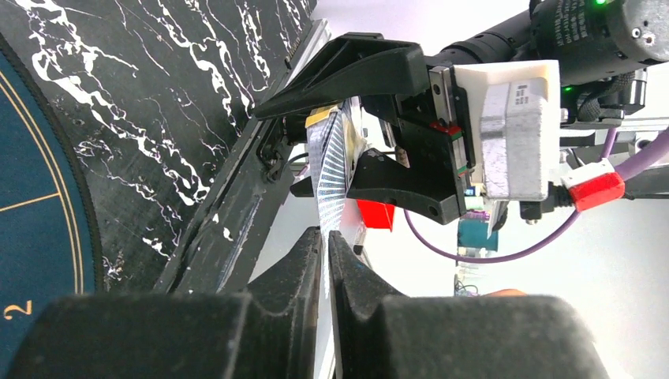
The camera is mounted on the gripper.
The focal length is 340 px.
Comparing how far the point at (214, 129) and the point at (139, 279) are from the camera, the farther is the point at (214, 129).
Comparing how far the point at (395, 88) and the point at (255, 169) are from the camera, the farther is the point at (255, 169).
Comparing how far the point at (347, 264) and the point at (117, 76) are from the camera, the farther is the point at (117, 76).
From the viewpoint of this photo, the point at (424, 196) is 21.2cm away.
The point at (424, 196) and the point at (395, 88) are 7.2cm apart.
The point at (214, 129) and the point at (347, 264) are 39.2cm apart.
